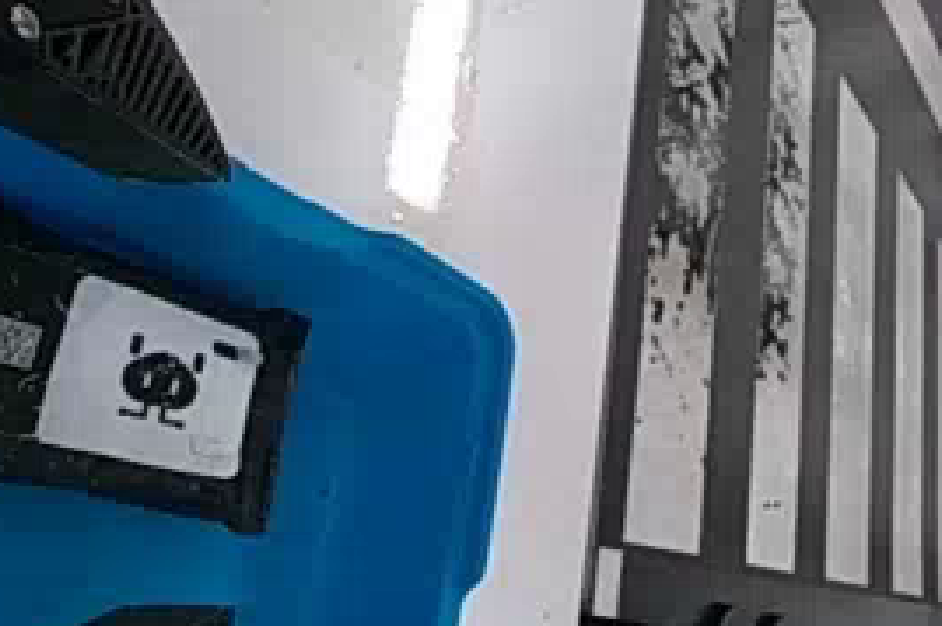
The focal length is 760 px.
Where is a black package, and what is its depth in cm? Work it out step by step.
Pixel: (75, 375)
Edges: (44, 483), (94, 251)
Apparent size = √((94 − 44)² + (483 − 251)²) = 237 px
True size ≈ 7.6 cm
Depth = focal length × true size / apparent size = 760 × 7.6 / 237 = 24.4 cm
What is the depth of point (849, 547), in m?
3.12
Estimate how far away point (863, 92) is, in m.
3.64
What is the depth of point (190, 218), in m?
0.25
